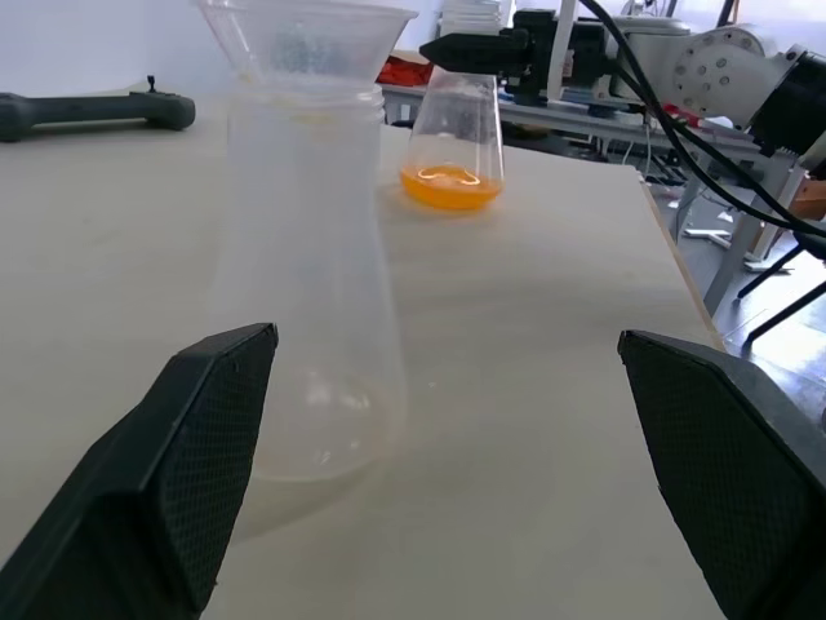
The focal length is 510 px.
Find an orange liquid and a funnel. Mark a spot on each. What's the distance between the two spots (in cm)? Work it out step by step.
Orange liquid: pixel (448, 187), depth ≈ 45.6 cm
Funnel: pixel (293, 44), depth ≈ 12.3 cm
Difference across the image ≈ 7.8 cm
Depth difference = 45.6 - 12.3 = 33.3 cm
Distance = √(difference across the image² + depth difference²) = √(7.8² + 33.3²) = 34.2 cm
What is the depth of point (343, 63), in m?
0.13
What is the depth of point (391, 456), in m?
0.20
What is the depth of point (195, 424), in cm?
6.6
